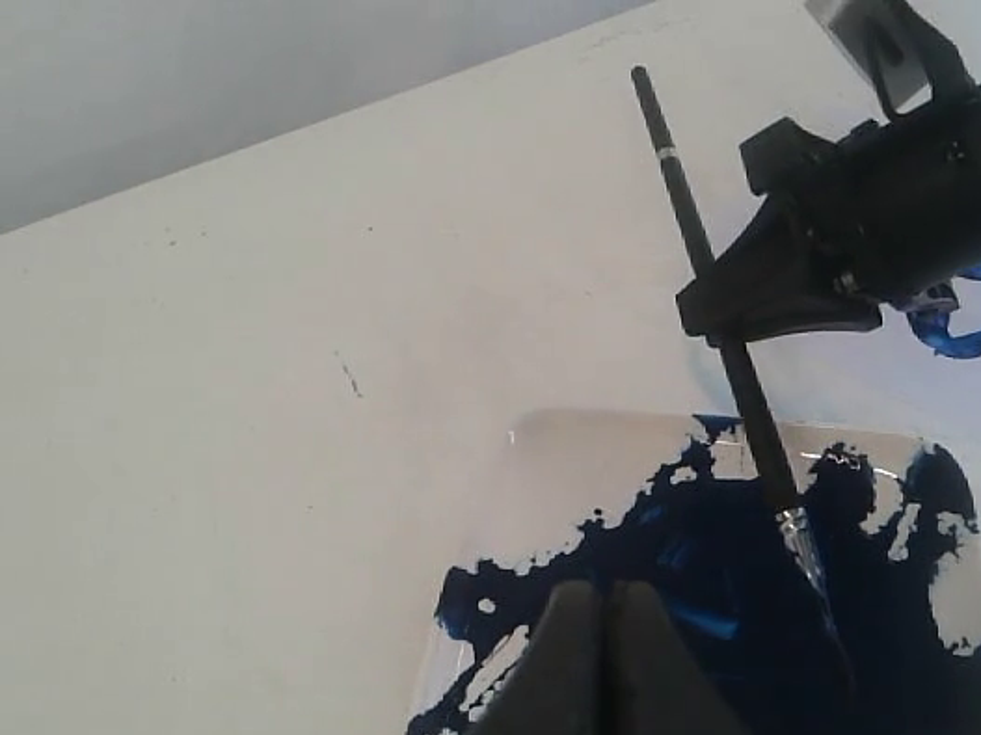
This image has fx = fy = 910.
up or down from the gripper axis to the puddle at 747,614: down
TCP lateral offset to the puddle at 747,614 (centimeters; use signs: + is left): -6.8
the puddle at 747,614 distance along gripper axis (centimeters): 25.7
